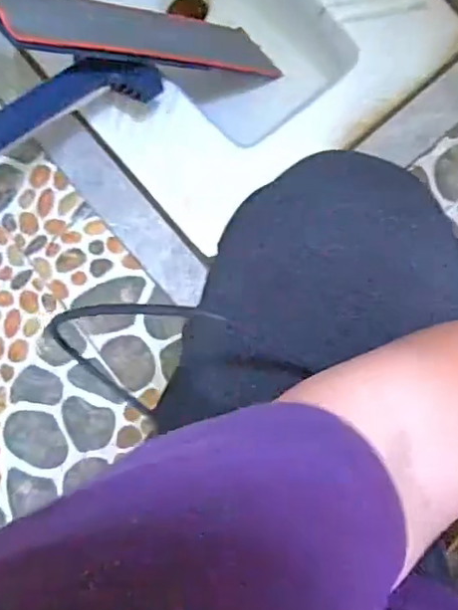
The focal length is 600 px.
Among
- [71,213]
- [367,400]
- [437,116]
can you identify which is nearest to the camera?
[367,400]

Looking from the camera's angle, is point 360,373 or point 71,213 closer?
point 360,373

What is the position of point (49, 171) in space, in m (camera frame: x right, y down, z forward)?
(-0.244, -0.181, 0.841)

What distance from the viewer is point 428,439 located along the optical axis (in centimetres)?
25.3

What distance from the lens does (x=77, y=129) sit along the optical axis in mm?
848

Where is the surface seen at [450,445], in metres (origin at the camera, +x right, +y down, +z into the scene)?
(0.097, 0.062, 0.259)

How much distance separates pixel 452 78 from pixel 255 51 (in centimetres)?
31.7

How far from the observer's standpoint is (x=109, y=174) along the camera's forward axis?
2.723 feet

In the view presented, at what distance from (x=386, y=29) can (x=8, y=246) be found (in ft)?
1.905

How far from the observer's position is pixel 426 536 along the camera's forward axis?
0.798 feet

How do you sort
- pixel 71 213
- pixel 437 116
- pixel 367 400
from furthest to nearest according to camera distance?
1. pixel 71 213
2. pixel 437 116
3. pixel 367 400

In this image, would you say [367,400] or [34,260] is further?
[34,260]

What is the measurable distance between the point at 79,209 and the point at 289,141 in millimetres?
295

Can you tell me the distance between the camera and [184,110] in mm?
817

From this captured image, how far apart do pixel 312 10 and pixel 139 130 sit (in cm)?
28.7

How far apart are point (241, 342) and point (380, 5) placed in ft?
2.096

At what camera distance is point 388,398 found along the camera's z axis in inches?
10.00

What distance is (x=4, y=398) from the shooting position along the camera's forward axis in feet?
2.661

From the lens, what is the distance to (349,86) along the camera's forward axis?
77.6 cm

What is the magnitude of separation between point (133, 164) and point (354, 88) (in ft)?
1.027

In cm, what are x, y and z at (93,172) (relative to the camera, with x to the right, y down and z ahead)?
(-18.2, -17.9, 83.3)

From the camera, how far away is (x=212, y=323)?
0.353m

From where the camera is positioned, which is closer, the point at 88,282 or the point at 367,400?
the point at 367,400
